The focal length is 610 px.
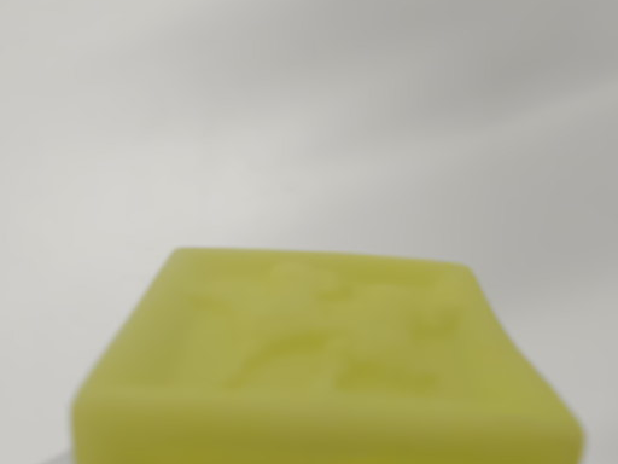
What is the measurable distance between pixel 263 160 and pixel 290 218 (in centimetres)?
3.7

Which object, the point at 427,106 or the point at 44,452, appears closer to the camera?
the point at 427,106

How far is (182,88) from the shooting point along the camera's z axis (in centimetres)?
34.3

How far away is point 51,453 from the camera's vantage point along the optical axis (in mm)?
409

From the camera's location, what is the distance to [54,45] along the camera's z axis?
0.34 meters

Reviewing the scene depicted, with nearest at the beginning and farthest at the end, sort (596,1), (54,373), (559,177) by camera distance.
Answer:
(596,1) < (559,177) < (54,373)

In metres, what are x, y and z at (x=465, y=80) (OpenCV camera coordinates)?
(0.085, -0.083, 0.337)

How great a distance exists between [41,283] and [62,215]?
0.151 feet

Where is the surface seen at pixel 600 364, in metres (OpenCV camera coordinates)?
(0.182, 0.083, 0.380)

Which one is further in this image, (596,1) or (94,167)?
(94,167)

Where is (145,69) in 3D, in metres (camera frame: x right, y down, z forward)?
(-0.089, -0.088, 0.340)

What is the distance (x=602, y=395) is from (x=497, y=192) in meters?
0.15

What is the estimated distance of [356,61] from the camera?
336 mm

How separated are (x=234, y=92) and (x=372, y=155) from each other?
3.32 inches

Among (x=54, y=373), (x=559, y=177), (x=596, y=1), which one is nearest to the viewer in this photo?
(x=596, y=1)

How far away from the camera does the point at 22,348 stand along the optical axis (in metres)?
0.39

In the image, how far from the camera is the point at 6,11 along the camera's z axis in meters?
0.33

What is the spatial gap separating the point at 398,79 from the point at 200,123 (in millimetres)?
113

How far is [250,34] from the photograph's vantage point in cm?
33.4

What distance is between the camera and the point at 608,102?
33.8 cm

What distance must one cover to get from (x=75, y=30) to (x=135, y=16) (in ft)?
0.11

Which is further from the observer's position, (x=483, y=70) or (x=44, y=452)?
(x=44, y=452)

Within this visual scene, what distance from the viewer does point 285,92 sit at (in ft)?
1.12
